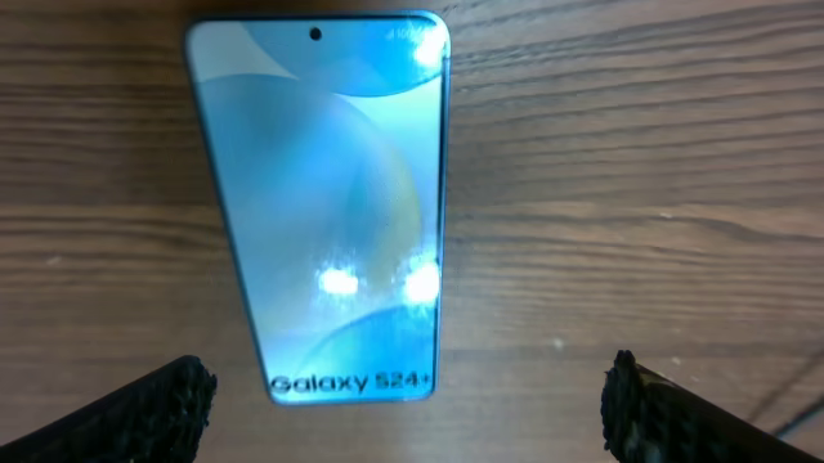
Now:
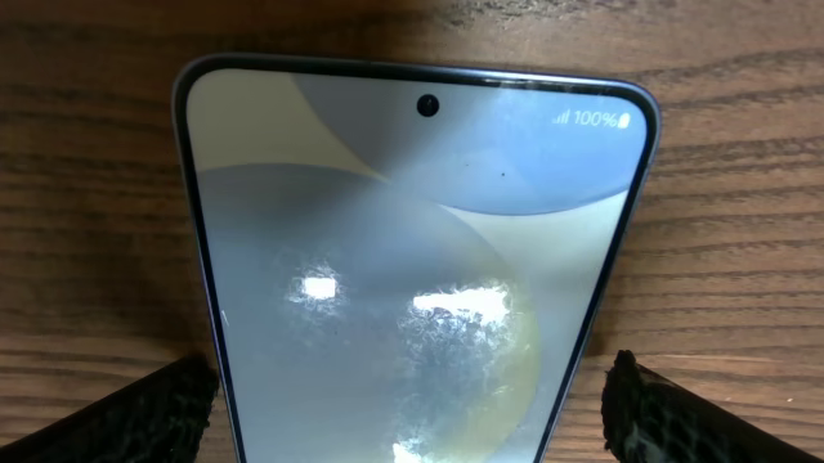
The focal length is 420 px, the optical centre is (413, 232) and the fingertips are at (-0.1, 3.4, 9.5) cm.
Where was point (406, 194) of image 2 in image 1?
[312, 88]
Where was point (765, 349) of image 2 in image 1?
[586, 195]
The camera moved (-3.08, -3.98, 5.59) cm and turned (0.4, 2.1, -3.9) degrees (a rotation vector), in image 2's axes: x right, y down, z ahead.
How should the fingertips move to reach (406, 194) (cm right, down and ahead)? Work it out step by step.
Match in image 1: (312, 88)
Lens distortion: small
Corrected for the turn = (312, 88) rotated by (-0.4, -2.1, 3.9) degrees = (306, 83)
Shift in y = 83 − 194 = -111 px
Pixels from centre = 83 − 232 = -149 px
Depth = (focal length × move down − pixels from centre × move ahead) / shift = (420 × (-3.98) − (-149) × 5.59) / (-111) = (-1671.6 − (-832.91)) / (-111) = -838.69 / (-111) = 7.6 cm
Right of the camera = (x − centre x) × depth / focal length = (406 − 413) × 7.6 / 420 = -0.1 cm
Down from the camera = (y − centre y) × depth / focal length = (194 − 232) × 7.6 / 420 = -0.7 cm
Offset = (right, down, depth) − fingertips = (-0.1, -0.7, 7.6) − (-0.1, 3.4, 9.5) = (0.0, -4.1, -1.9) cm
Is that point where the fingertips would close? no
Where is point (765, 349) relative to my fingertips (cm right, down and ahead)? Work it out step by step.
Match in image 1: (586, 195)
Lens distortion: small
Corrected for the turn = (586, 195) rotated by (-0.4, -2.1, 3.9) degrees = (570, 210)
Shift in x = 570 − 765 = -195 px
Pixels from centre = 570 − 413 = 157 px
Depth = (focal length × move right − pixels from centre × move ahead) / shift = (420 × (-3.08) − 157 × 5.59) / (-195) = (-1293.6 − 877.63) / (-195) = -2171.23 / (-195) = 11.1 cm
Right of the camera ≈ 9.5 cm
Down from the camera ≈ 3.1 cm
Offset = (right, down, depth) − fingertips = (9.5, 3.1, 11.1) − (-0.1, 3.4, 9.5) = (9.6, -0.3, 1.6) cm
Is that point where the fingertips would close? no
